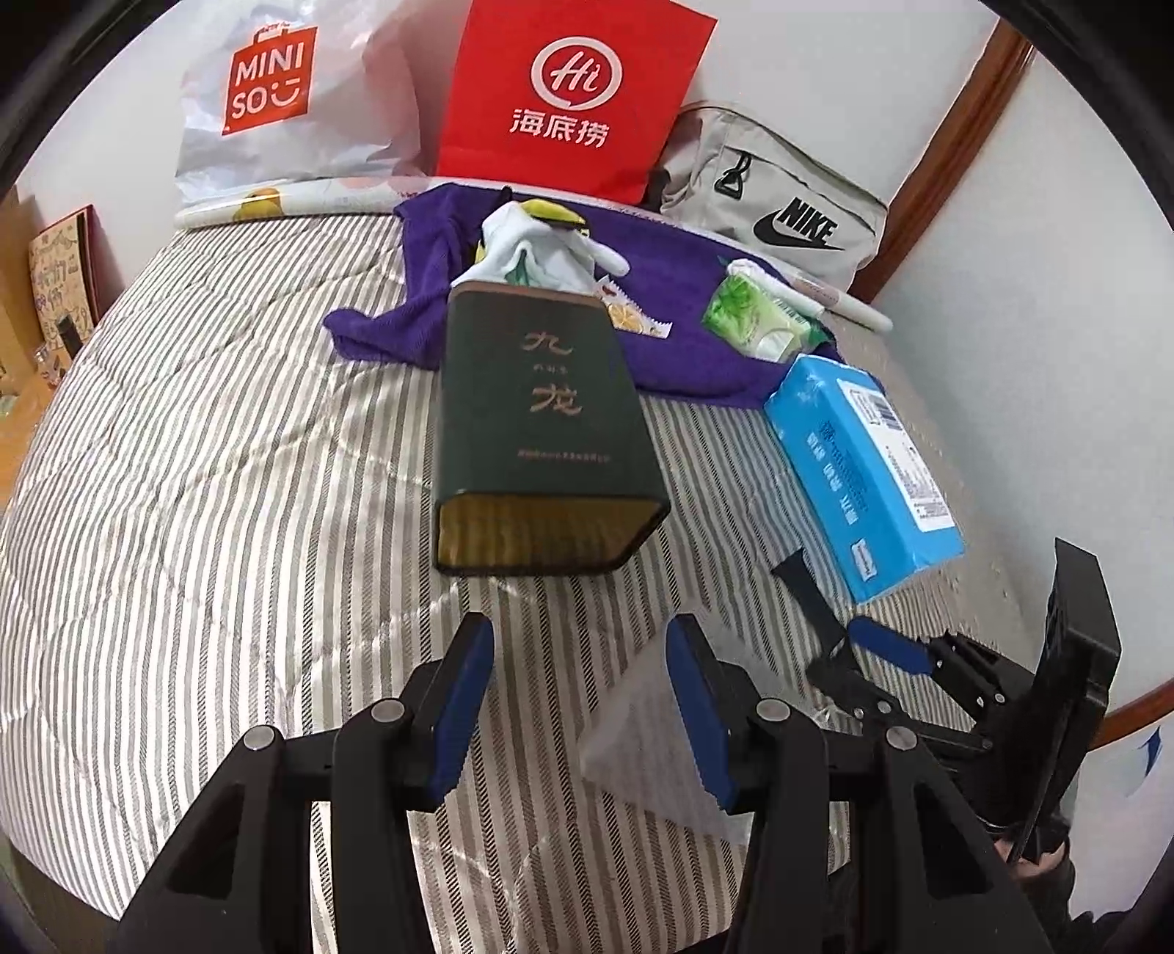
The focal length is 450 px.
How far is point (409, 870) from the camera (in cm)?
4.6
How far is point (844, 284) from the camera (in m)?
0.484
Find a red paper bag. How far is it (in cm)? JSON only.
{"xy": [515, 124], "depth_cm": 31.4}
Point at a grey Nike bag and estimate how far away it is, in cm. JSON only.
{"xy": [739, 183], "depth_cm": 38.2}
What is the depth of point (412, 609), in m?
0.165
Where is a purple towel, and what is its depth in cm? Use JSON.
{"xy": [674, 276], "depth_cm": 37.3}
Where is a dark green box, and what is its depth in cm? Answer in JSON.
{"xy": [548, 472], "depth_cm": 14.0}
